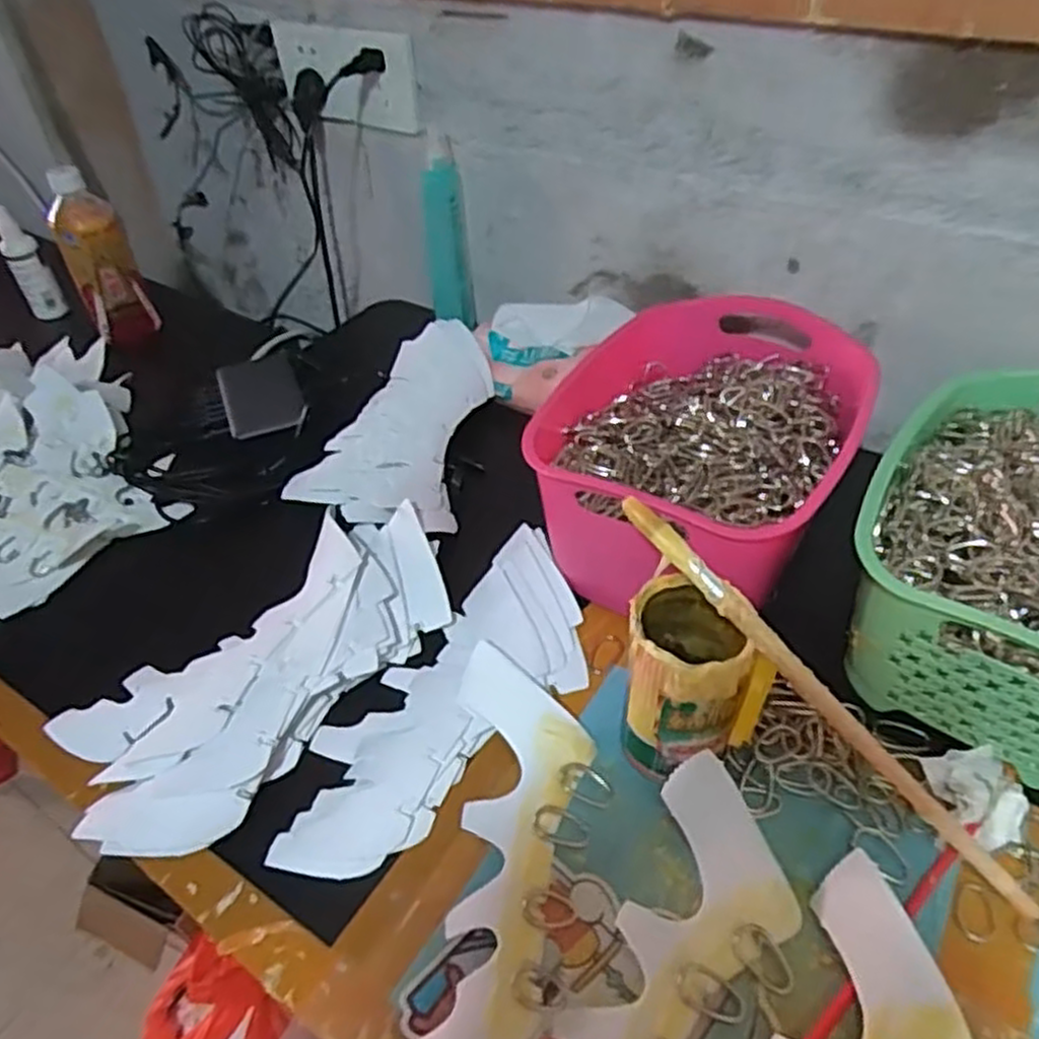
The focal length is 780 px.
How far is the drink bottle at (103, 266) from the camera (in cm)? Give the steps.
Edge pixels: (58, 165), (139, 344)
True size ≈ 21.0 cm
Size in the image = √((139 − 58)² + (344 − 165)²) = 196 px
Distance = focal length × true size ÷ size in the image = 780 × 21.0 ÷ 196 = 83.6 cm
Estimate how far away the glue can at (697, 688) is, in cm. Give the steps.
Edge pixels: (674, 573), (662, 778)
True size ≈ 11.9 cm
Size in the image = √((674 − 662)² + (778 − 573)²) = 205 px
Distance = focal length × true size ÷ size in the image = 780 × 11.9 ÷ 205 = 45.3 cm
